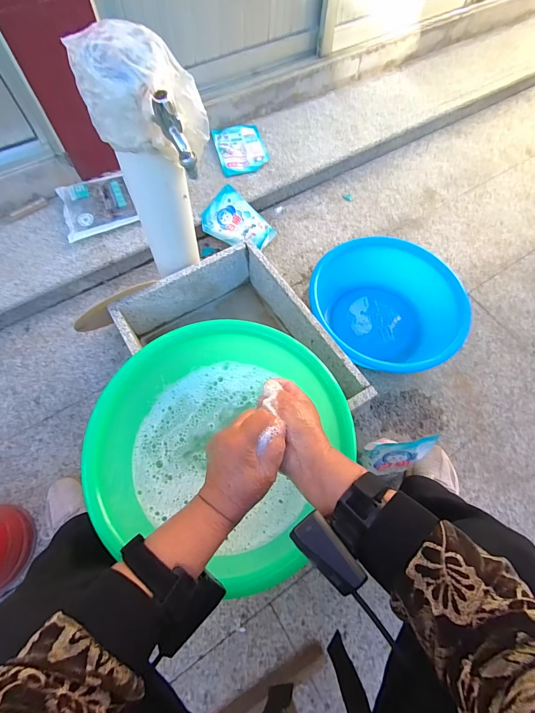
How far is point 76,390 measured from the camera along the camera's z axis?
82.1 centimetres

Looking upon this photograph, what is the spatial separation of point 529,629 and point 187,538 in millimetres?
262

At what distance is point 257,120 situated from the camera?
3.734 feet

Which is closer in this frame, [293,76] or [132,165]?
[132,165]

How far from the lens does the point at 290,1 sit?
3.177ft

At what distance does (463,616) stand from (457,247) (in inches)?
41.64

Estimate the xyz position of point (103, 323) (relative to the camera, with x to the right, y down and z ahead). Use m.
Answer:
(-0.378, -0.077, 0.768)

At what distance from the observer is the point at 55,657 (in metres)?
0.239

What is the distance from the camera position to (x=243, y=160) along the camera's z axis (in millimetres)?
1051

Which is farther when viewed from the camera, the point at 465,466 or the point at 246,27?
the point at 246,27

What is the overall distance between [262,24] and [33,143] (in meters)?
0.735

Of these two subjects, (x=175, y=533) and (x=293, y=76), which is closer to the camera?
(x=175, y=533)

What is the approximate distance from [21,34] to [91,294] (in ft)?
1.825

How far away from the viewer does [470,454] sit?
2.561 ft

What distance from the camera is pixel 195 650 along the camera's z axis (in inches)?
24.40

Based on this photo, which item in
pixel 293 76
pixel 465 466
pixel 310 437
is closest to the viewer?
pixel 310 437

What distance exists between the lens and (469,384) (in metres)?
0.848

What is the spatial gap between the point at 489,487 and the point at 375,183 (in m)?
0.985

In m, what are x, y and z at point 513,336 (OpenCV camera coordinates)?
(0.680, -0.055, 0.922)

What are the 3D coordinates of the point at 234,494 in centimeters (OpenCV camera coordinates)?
(-3.2, 13.5, 32.5)

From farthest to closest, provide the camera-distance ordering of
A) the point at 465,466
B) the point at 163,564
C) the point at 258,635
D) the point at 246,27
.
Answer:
the point at 246,27, the point at 465,466, the point at 258,635, the point at 163,564

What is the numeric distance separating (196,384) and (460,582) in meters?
0.472

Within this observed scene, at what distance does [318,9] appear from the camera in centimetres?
101.0
